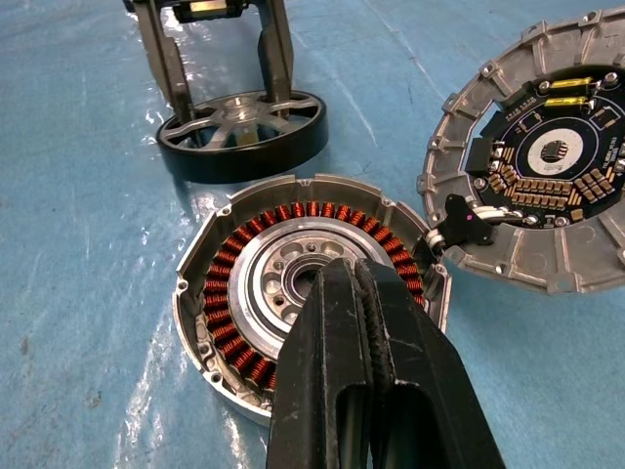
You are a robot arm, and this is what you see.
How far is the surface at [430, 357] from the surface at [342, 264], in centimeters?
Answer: Estimated: 3.2 centimeters.
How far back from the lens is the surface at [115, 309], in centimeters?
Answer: The depth is 16.3 centimeters.
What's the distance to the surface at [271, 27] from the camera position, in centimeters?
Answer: Somewhere near 19.3 centimeters.
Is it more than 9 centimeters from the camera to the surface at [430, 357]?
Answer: No.
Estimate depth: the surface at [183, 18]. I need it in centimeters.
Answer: 20.4 centimeters or so.
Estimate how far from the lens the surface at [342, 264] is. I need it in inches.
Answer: That's 3.6 inches.
